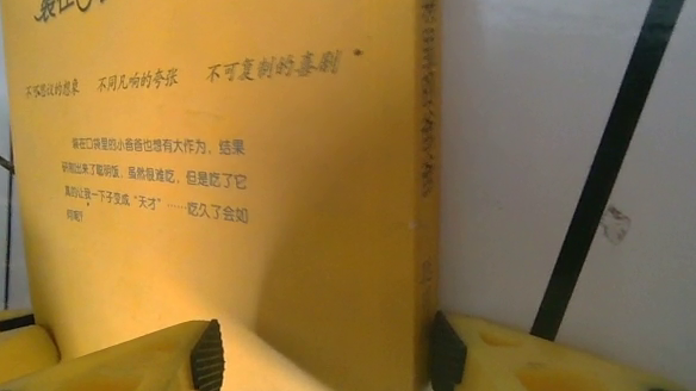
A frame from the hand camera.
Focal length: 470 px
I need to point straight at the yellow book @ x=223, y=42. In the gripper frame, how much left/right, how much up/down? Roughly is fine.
2 cm to the left, 5 cm up

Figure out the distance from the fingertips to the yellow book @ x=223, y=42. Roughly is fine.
Roughly 7 cm

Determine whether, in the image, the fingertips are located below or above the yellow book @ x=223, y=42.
Below

